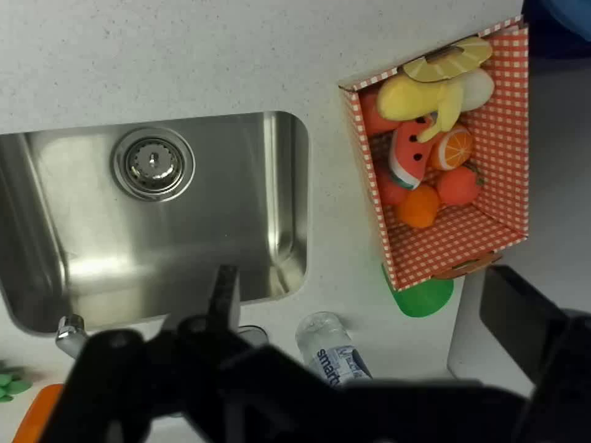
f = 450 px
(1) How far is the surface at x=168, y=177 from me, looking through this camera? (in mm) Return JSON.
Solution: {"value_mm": 684}
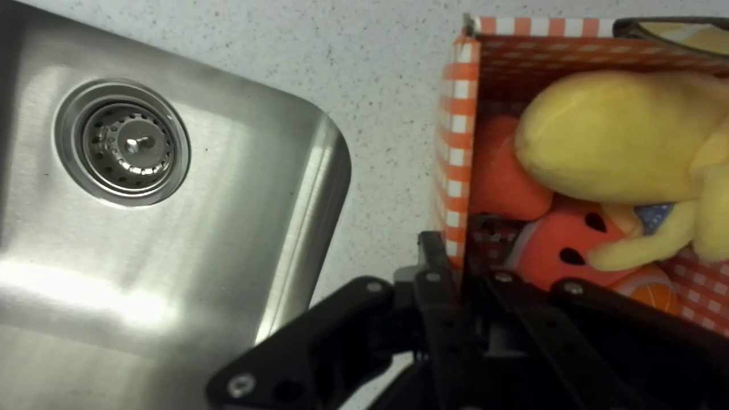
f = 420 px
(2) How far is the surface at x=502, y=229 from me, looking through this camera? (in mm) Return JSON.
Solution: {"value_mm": 229}
